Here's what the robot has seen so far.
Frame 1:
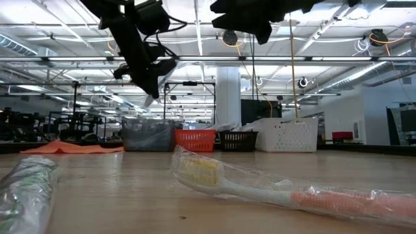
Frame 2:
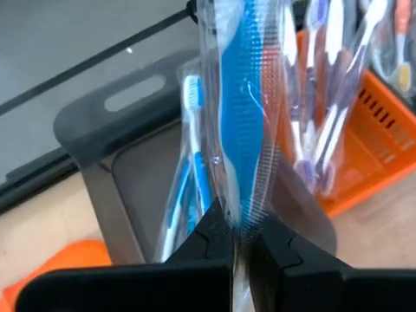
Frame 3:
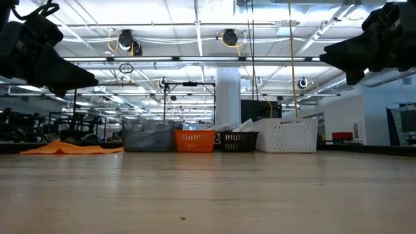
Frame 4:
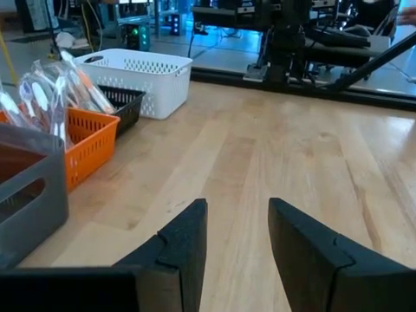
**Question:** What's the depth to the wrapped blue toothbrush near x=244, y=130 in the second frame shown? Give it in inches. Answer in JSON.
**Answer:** {"result_in": 3.2}

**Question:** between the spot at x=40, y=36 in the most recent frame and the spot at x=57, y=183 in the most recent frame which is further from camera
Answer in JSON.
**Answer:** {"result": "spot at x=40, y=36 in the most recent frame"}

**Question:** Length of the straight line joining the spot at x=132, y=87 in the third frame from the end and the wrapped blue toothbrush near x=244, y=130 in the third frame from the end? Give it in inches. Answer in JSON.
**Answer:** {"result_in": 7.3}

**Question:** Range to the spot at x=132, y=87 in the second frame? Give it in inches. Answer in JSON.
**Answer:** {"result_in": 9.5}

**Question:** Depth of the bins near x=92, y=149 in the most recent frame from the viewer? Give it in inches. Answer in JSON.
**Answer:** {"result_in": 13.1}

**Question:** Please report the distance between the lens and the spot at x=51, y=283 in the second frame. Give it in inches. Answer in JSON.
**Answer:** {"result_in": 1.4}

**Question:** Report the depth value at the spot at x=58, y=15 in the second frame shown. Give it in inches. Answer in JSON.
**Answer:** {"result_in": 68.7}

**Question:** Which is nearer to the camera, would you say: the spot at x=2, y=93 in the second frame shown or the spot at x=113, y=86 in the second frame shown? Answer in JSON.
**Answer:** {"result": "spot at x=113, y=86 in the second frame shown"}

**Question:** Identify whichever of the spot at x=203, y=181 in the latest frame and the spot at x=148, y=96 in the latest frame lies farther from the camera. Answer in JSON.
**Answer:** {"result": "spot at x=148, y=96 in the latest frame"}

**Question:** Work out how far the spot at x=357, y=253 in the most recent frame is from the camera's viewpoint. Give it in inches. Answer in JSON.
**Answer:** {"result_in": 2.5}

